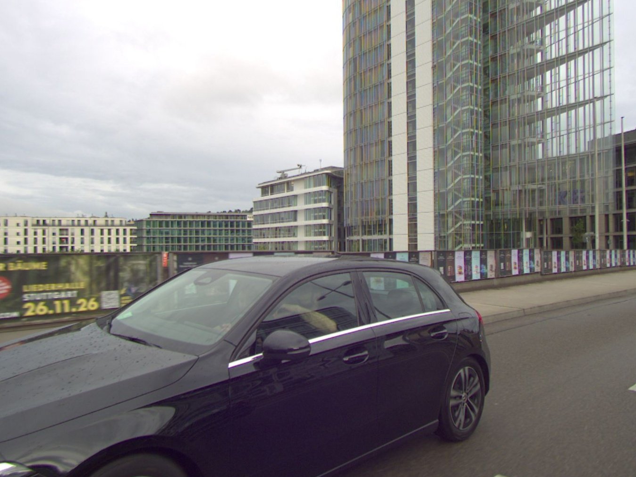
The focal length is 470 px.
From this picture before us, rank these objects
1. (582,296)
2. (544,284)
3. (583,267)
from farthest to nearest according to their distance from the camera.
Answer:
(583,267), (544,284), (582,296)

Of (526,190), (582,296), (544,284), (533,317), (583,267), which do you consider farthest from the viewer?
(526,190)

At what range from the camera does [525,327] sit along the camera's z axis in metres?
8.88

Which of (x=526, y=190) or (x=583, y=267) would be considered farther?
(x=526, y=190)

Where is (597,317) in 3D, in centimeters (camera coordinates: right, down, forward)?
(571, 157, 1015)

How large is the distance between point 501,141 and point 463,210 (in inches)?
519

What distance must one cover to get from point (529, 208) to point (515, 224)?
137 inches

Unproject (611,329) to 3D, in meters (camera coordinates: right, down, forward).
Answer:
(5.16, 1.56, 8.76)

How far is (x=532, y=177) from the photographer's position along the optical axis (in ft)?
264

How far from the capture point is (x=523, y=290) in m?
14.4

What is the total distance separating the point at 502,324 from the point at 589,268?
16340 millimetres

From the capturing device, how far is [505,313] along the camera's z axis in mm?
10090

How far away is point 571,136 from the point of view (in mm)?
73061

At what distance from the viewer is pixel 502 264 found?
622 inches

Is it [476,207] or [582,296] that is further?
[476,207]

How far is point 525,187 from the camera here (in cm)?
7832

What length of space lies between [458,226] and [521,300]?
233ft

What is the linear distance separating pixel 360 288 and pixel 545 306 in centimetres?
815

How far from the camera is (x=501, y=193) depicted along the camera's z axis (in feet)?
270

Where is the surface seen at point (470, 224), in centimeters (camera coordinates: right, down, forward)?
(2231, -202, 7158)

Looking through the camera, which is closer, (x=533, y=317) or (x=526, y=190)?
(x=533, y=317)

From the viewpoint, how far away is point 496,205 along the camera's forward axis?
82449 mm

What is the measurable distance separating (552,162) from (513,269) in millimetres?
70228
